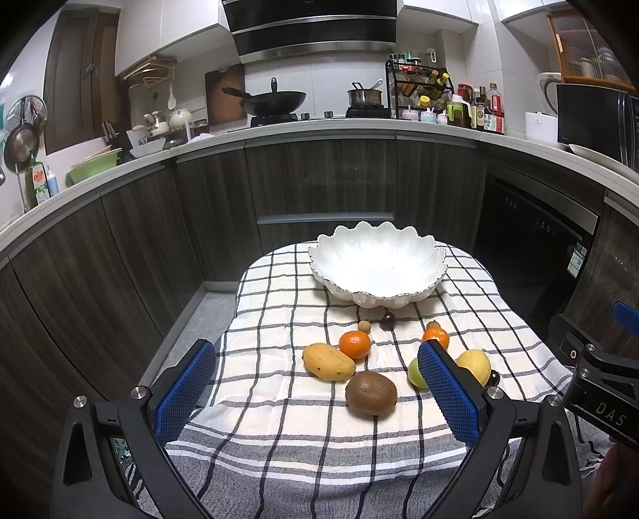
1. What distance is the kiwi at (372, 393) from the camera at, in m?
Its depth is about 0.253 metres.
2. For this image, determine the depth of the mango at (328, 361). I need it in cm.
Its depth is about 31.7 centimetres.
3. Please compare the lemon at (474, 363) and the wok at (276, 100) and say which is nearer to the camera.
It's the lemon.
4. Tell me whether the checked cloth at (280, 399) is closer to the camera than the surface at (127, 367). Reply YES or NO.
YES
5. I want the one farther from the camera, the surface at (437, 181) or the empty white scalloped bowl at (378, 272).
Probably the surface at (437, 181).
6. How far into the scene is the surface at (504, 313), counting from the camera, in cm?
Roughly 38.3 centimetres from the viewpoint.
